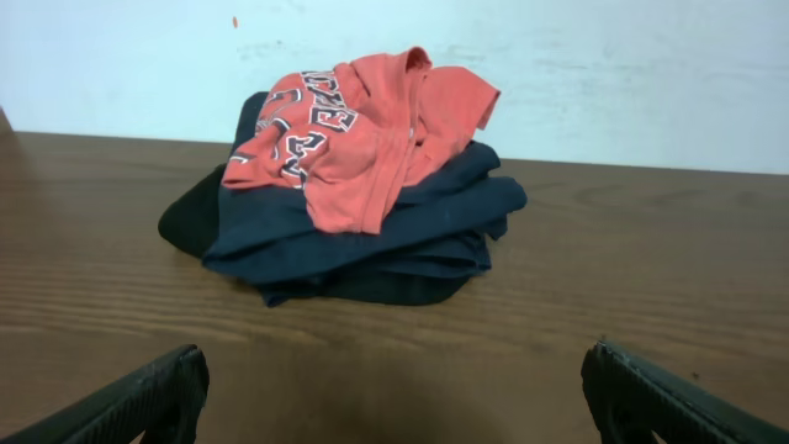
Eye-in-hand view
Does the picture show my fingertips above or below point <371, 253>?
below
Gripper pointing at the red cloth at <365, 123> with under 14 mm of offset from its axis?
no
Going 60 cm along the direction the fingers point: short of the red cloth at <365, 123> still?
no
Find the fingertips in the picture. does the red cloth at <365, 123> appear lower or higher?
higher
